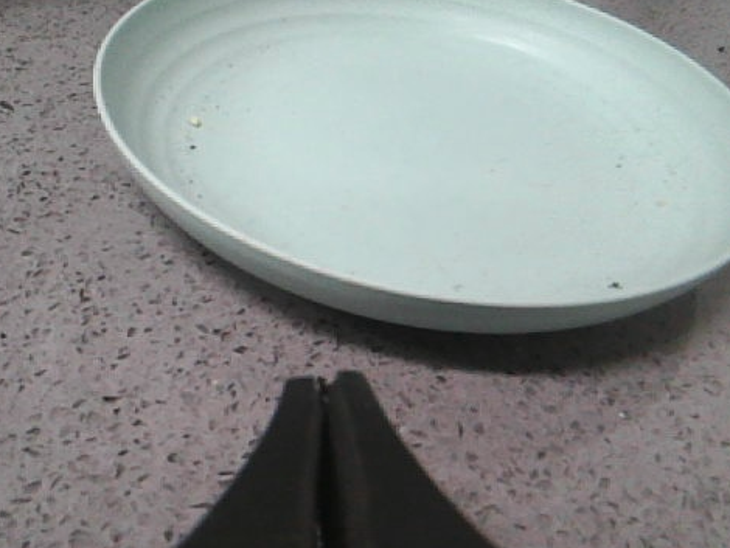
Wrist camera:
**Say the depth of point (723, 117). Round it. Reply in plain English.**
From the look of it, point (723, 117) is 25 cm from the camera.

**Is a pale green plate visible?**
yes

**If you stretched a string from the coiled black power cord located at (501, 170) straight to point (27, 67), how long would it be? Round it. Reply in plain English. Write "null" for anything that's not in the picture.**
null

